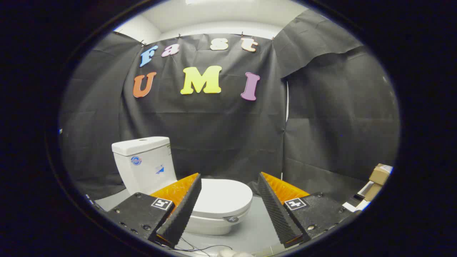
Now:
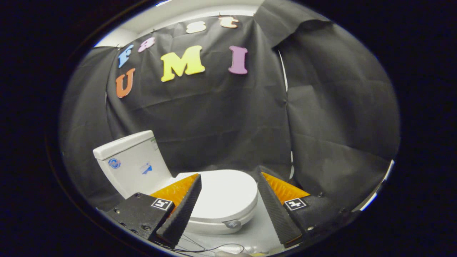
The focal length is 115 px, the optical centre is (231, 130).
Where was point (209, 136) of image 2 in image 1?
[212, 150]
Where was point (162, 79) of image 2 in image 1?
[181, 91]
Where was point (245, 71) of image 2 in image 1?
[254, 98]
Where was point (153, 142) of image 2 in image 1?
[168, 148]
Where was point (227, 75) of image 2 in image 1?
[238, 100]
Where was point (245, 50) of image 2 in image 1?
[258, 77]
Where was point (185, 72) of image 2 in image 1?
[203, 89]
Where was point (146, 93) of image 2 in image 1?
[163, 100]
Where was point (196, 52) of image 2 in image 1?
[216, 72]
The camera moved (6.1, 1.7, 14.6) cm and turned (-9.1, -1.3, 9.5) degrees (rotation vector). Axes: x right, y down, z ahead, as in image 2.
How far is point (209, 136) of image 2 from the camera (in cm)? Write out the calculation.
Same point in image 1: (212, 150)
Lens distortion: small
Without the rotation = (212, 150) rotated by (9.1, 1.3, -9.5) degrees = (217, 134)
Disparity in x = 217 - 209 = 8 px, too small to triangulate
Depth by eye ≈ 103.0 cm
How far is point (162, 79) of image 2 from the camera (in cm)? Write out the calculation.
Same point in image 1: (181, 91)
Lens distortion: too large to triangulate
Depth by eye ≈ 79.0 cm
